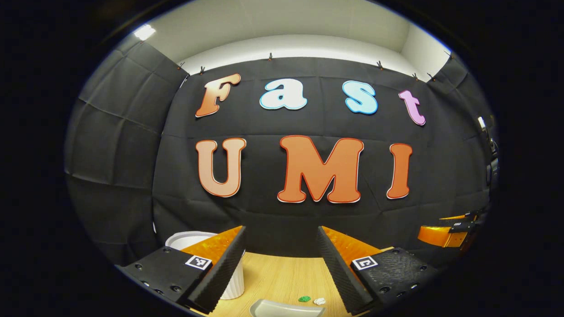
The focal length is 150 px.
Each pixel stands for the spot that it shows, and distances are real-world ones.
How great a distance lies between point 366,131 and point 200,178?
2.527 feet

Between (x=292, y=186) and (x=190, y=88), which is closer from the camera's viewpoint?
(x=292, y=186)

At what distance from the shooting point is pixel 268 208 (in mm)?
540

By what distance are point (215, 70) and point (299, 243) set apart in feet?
3.971

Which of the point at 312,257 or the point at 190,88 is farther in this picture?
the point at 190,88

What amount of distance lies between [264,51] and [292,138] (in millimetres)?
761

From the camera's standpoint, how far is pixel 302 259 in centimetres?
50.4

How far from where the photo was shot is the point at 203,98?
687 mm

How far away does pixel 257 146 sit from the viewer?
0.568 m

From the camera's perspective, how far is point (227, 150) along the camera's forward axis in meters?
0.586

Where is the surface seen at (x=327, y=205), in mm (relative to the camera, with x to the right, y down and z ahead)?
(172, 202, 511)

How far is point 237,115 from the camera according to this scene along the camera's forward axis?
0.610 metres

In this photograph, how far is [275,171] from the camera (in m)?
0.548

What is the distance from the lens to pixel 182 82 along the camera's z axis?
0.770 m

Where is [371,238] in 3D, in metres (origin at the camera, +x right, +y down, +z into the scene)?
(0.399, 0.397, 0.461)

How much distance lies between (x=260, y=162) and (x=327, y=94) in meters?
0.440
